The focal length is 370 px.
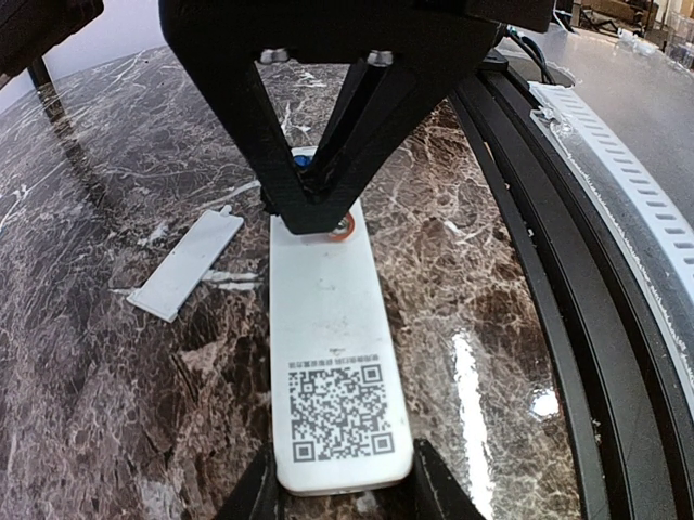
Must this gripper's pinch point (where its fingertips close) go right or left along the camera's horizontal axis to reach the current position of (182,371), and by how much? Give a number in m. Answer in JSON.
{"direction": "left", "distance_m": 0.058}

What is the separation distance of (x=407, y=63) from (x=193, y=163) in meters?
0.181

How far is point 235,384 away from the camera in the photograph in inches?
4.65

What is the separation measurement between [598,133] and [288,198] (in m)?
0.241

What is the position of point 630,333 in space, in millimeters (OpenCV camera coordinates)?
(119, 29, 117)

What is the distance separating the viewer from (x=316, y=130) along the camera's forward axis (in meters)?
0.227

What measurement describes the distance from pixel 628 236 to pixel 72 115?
506mm

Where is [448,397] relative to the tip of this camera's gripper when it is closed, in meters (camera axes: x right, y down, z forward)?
(0.033, -0.011, 0.018)

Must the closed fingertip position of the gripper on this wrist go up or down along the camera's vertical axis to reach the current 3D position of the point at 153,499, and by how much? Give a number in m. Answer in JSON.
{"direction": "down", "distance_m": 0.021}

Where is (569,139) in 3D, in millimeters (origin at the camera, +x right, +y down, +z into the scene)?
(154, -81, 205)

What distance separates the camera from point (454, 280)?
142 millimetres

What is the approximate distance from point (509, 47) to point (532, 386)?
1.310ft

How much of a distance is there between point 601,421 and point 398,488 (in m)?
0.074

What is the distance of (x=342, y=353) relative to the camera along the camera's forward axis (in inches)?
3.99

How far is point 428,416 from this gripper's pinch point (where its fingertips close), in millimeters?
30

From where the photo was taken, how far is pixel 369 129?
8.9 cm

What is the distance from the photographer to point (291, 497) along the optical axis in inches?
3.64

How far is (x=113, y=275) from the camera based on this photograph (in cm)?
15.5

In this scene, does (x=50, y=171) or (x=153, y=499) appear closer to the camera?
(x=153, y=499)

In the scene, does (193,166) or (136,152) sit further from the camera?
(136,152)

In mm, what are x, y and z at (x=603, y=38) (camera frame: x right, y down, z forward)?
(459, -386, 447)

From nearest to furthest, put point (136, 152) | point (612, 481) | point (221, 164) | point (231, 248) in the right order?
point (612, 481), point (231, 248), point (221, 164), point (136, 152)

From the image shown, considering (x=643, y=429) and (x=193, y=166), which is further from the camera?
(x=193, y=166)

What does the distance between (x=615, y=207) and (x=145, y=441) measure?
23.7 centimetres

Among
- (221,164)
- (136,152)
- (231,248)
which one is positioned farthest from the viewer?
(136,152)

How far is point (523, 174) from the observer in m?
0.184

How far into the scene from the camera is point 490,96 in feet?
0.832
